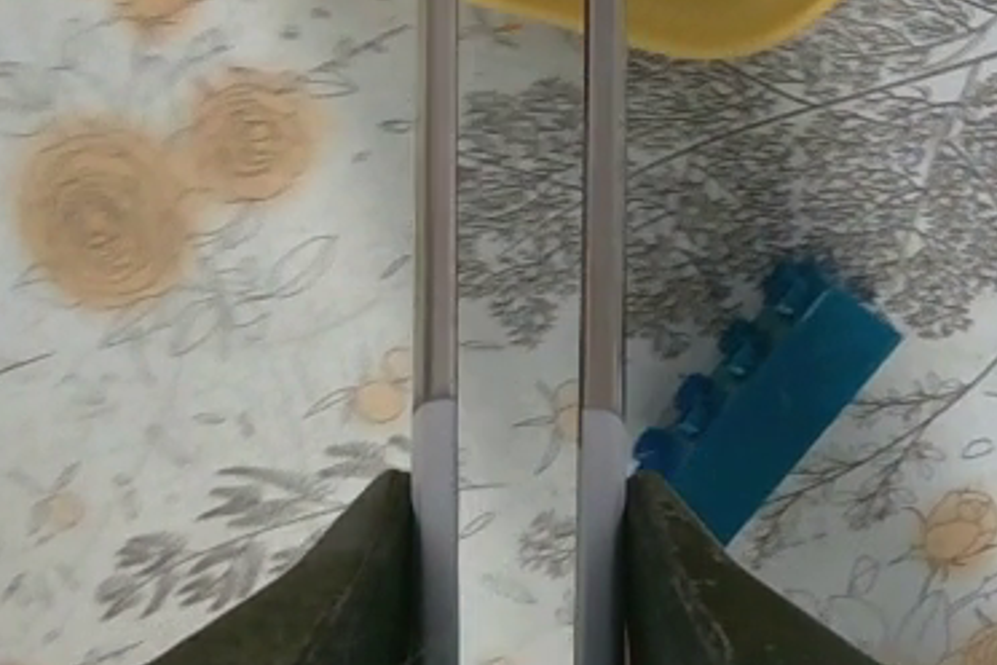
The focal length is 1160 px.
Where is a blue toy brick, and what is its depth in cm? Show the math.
Location: (754, 408)
Opposite edges: (719, 362), (816, 441)
Size in the image = √((816 - 719)² + (441 - 362)²) = 125 px
True size ≈ 2.5 cm
Depth = focal length × true size / size in the image = 1160 × 2.5 / 125 = 23.2 cm
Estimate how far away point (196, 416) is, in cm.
28.3
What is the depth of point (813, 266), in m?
0.244
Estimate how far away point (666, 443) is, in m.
0.256
